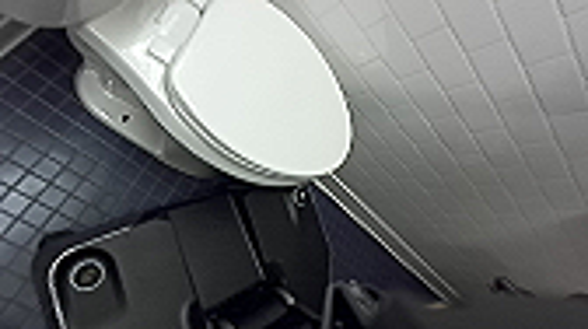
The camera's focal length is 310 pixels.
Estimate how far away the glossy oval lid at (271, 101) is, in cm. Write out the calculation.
True size ≈ 40.8 cm
Edge pixels: (198, 28), (336, 167)
Apparent size = √((336 − 198)² + (167 − 28)²) = 196 px
Distance = focal length × true size ÷ apparent size = 310 × 40.8 ÷ 196 = 64.5 cm
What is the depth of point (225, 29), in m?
0.603
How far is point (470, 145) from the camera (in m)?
0.839
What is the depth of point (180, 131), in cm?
56.8
